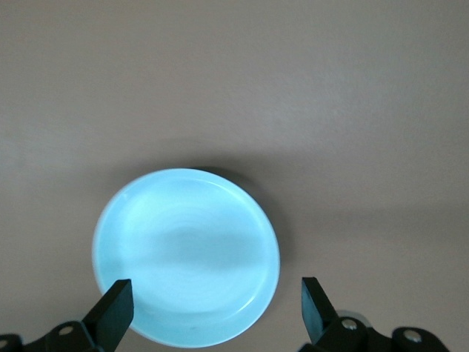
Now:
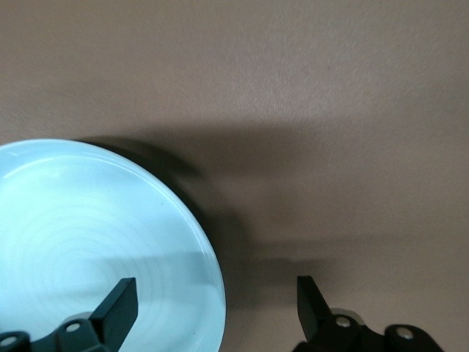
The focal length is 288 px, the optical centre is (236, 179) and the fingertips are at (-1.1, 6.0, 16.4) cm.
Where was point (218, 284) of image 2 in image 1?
[274, 250]
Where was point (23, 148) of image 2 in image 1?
[156, 175]
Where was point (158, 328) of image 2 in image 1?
[233, 283]
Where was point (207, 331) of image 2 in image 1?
[264, 285]
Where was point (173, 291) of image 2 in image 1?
[244, 257]
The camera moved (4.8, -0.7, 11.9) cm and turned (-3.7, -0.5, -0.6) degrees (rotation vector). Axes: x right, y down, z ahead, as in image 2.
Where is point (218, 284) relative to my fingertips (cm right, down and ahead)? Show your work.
Match in image 1: (274, 250)
Lens distortion: small
Without the rotation = (274, 250) rotated by (3.7, 0.5, 0.6) degrees = (275, 231)
Disparity in x = 275 - 218 = 57 px
Pixels from centre = 275 - 236 = 39 px
Depth = (focal length * move right - pixels from centre * move ahead) / disparity = (288 * 4.8 - 39 * 11.9) / 57 = (1382.4 - 464.1) / 57 = 918.3 / 57 = 16.1 cm
Right of the camera = (x - centre x) * depth / focal length = (218 - 236) * 16.1 / 288 = -1.0 cm
Down from the camera = (y - centre y) * depth / focal length = (284 - 179) * 16.1 / 288 = 5.9 cm
Offset = (right, down, depth) - fingertips = (-1.0, 5.9, 16.1) - (-1.1, 6.0, 16.4) = (0.1, -0.1, -0.3) cm
Between the fingers? yes
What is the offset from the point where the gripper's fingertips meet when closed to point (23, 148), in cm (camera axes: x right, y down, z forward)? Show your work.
Match in image 1: (156, 175)
Lens distortion: small
Without the rotation = (156, 175) rotated by (3.7, 0.5, 0.6) degrees = (159, 156)
Disparity in x = 159 - 23 = 136 px
Pixels from centre = 159 - 236 = -77 px
Depth = (focal length * move right - pixels from centre * move ahead) / disparity = (288 * 4.8 - (-77) * 11.9) / 136 = (1382.4 - (-916.3)) / 136 = 2298.7 / 136 = 16.9 cm
Right of the camera ~ -12.7 cm
Down from the camera ~ -1.8 cm
Offset = (right, down, depth) - fingertips = (-12.7, -1.8, 16.9) - (-1.1, 6.0, 16.4) = (-11.6, -7.8, 0.5) cm
Between the fingers? no
